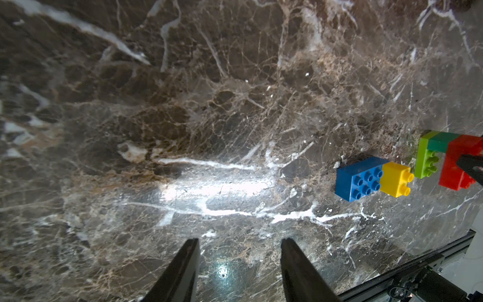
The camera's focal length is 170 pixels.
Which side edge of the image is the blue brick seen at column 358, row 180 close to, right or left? Right
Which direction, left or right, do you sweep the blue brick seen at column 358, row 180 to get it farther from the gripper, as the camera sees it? Right
